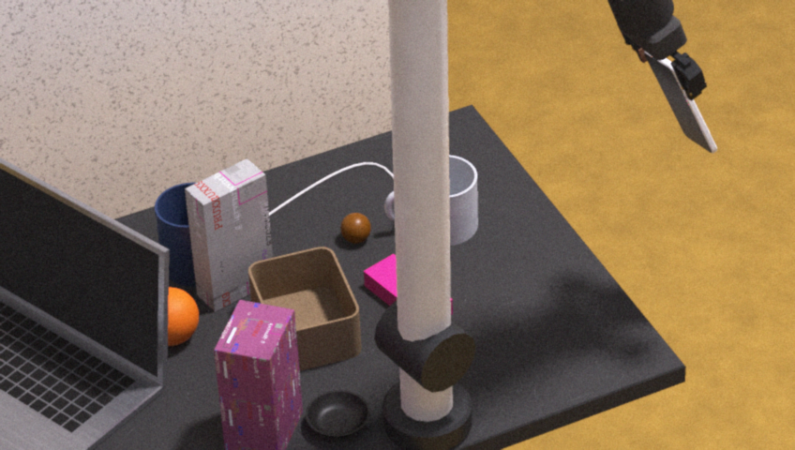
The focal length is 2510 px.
The camera sees the bowl at [337, 413] at a depth of 10.0 feet.
The camera sees the box at [228, 232] at a depth of 10.3 feet.
The camera sees the spot at pixel [222, 379] at a depth of 9.6 feet.
The camera sees the ball at [355, 228] at a depth of 10.7 feet.
The camera sees the spot at pixel [73, 215] at a depth of 10.0 feet.
